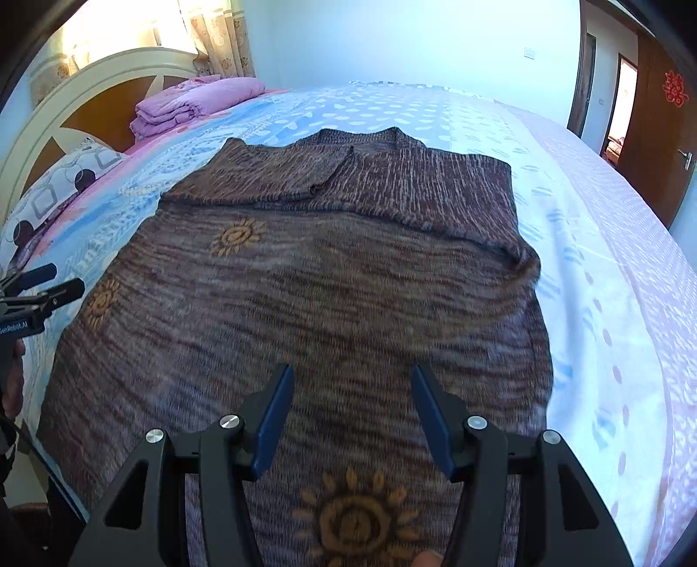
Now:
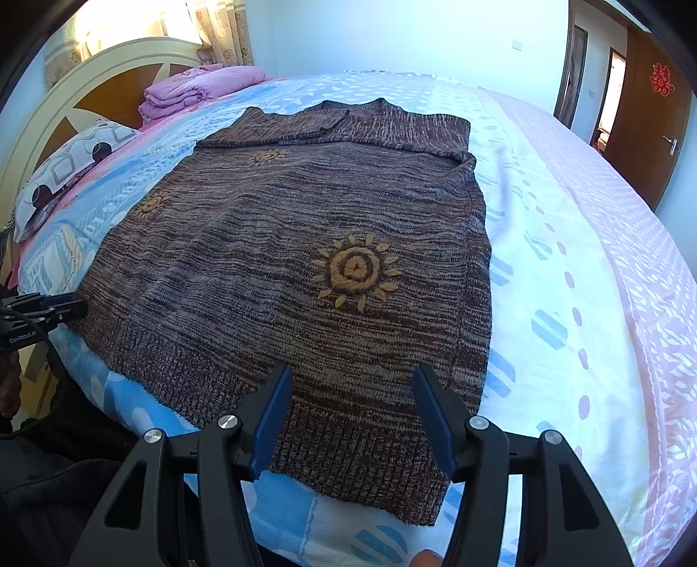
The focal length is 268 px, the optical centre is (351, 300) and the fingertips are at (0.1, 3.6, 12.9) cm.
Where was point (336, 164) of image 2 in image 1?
[332, 272]
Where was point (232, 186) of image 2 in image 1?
[185, 300]
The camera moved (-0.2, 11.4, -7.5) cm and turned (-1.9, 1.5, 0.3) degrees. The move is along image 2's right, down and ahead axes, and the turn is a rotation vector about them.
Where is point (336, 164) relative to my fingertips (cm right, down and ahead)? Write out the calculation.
Same point in image 1: (332, 272)
Lens distortion: too large to triangulate
Depth by eye ≈ 24.5 cm
Right of the camera ≈ -1.5 cm
Down from the camera ≈ -13.8 cm
From the fingertips = (right, down, depth) - fingertips = (-1.5, -13.8, 24.5) - (0.1, 3.6, 12.9) = (-1.6, -17.4, 11.6) cm
Between the fingers? no
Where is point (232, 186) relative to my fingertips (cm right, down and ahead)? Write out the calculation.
Same point in image 1: (185, 300)
Lens distortion: too large to triangulate
Depth by eye ≈ 24.2 cm
Right of the camera ≈ -12.5 cm
Down from the camera ≈ -11.9 cm
From the fingertips = (right, down, depth) - fingertips = (-12.5, -11.9, 24.2) - (0.1, 3.6, 12.9) = (-12.6, -15.5, 11.3) cm
Between the fingers? no
